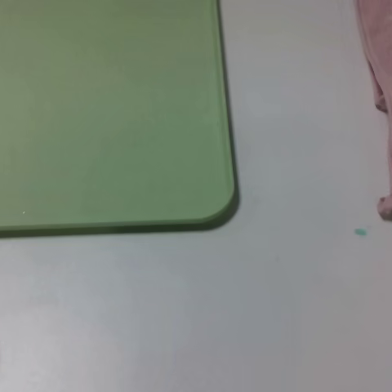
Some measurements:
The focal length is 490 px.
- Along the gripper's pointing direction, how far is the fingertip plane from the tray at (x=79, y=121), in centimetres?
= 33.5
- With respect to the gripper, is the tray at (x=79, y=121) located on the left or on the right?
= left
